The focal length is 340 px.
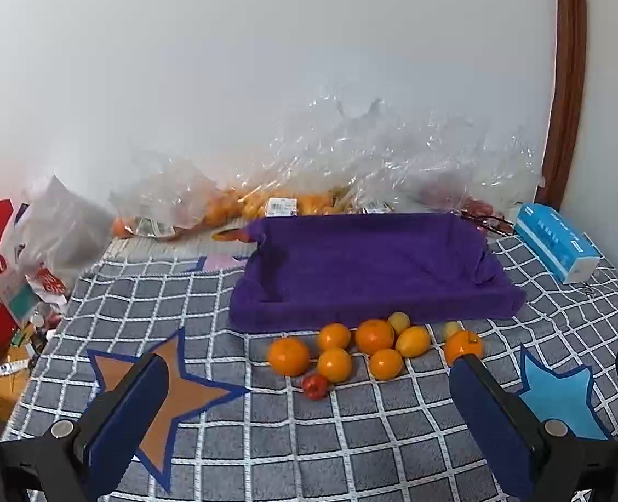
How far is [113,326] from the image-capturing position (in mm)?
374

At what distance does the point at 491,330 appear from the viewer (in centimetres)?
36.2

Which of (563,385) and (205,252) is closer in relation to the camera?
(563,385)

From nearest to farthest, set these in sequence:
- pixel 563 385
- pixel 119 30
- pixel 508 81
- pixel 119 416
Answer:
pixel 119 416 < pixel 563 385 < pixel 119 30 < pixel 508 81

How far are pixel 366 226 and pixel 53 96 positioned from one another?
693mm

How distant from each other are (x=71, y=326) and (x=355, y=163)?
0.522m

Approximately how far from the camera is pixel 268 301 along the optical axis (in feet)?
1.223

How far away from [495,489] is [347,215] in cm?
43.6

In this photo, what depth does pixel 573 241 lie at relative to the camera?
0.418m

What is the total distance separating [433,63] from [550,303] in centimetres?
48.4

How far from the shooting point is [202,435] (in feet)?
0.848

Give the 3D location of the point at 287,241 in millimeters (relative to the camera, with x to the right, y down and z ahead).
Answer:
(-32, -14, 518)

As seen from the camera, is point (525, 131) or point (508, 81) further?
point (525, 131)

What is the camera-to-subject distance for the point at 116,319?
38.5 cm

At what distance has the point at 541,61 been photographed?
21.30 inches

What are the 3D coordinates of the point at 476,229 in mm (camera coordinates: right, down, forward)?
(276, -36, 509)

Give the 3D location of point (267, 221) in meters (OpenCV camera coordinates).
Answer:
(-0.065, -0.047, 0.525)

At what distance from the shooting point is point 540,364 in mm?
312

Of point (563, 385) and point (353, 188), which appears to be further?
point (353, 188)

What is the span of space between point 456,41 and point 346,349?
608mm

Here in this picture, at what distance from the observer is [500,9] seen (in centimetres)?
48.2

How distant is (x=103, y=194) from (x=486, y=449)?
0.778 metres

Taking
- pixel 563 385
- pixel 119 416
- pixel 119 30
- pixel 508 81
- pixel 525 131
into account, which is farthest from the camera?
pixel 525 131
